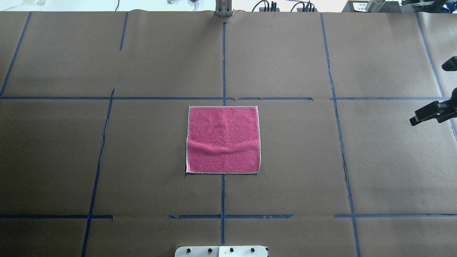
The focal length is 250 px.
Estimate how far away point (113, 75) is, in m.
0.927
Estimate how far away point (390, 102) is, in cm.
89.8
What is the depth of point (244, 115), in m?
0.873
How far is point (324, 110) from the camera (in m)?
0.889
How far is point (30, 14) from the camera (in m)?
1.026
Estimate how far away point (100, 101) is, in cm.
89.1
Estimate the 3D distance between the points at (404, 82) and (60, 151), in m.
1.235
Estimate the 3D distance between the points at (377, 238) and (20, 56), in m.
1.384
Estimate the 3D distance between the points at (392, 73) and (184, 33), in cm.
81.3
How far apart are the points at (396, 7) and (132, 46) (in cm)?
114.5
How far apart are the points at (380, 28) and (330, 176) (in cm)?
67.5
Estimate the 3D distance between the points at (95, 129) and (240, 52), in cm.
59.6
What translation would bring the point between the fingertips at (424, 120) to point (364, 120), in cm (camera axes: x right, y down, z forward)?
-7.0, -0.8, 17.7
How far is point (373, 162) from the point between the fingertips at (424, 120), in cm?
19.7
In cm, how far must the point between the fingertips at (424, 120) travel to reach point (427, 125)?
22.6
